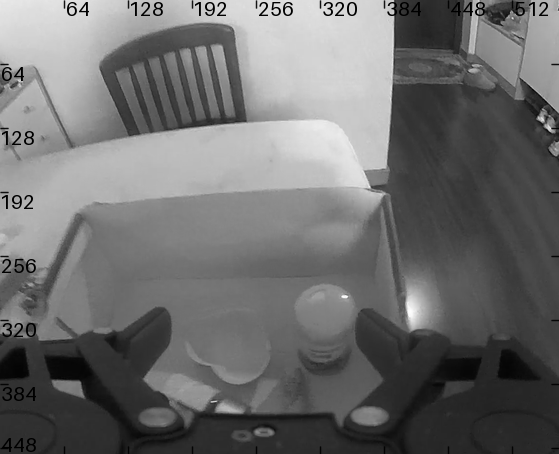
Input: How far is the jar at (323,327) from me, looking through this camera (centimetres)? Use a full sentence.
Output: In camera coordinates, the jar at (323,327) has a depth of 23.2 cm.
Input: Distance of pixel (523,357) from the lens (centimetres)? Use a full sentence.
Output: The distance from the camera to pixel (523,357) is 7.2 cm.
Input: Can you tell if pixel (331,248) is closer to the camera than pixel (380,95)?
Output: yes
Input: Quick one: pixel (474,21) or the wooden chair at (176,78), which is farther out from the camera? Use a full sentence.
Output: Comparing how far the wooden chair at (176,78) and pixel (474,21) are from the camera, the farther is pixel (474,21).
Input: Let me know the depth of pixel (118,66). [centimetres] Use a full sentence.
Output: The camera sees pixel (118,66) at a depth of 99.8 cm.
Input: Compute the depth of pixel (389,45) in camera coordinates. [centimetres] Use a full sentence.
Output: Pixel (389,45) is at a depth of 108.4 cm.
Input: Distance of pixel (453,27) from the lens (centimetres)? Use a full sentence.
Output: The z-distance from the camera to pixel (453,27) is 234.0 cm.
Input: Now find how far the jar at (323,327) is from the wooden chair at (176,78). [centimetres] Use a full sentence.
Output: The Euclidean distance from the wooden chair at (176,78) to the jar at (323,327) measures 114.2 cm.
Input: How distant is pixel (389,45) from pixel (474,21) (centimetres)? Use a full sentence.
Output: Taking depth into account, pixel (474,21) and pixel (389,45) are 185.5 cm apart.
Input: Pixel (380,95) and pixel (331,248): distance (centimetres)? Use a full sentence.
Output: Pixel (331,248) lies at a distance from pixel (380,95) of about 109.1 cm.
